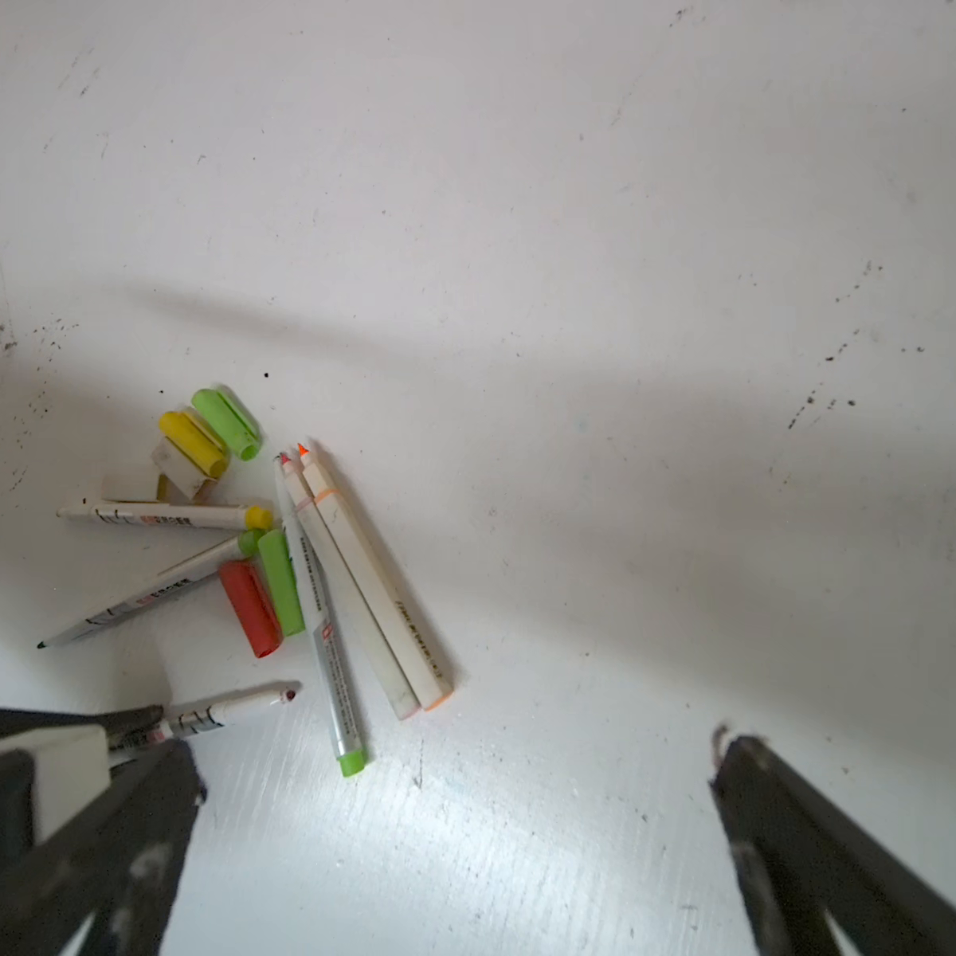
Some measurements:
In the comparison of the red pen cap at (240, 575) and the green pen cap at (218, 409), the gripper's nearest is the red pen cap.
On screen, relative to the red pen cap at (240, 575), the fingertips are lower.
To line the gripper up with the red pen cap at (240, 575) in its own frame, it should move 9.5 cm to the left and 6.1 cm down.
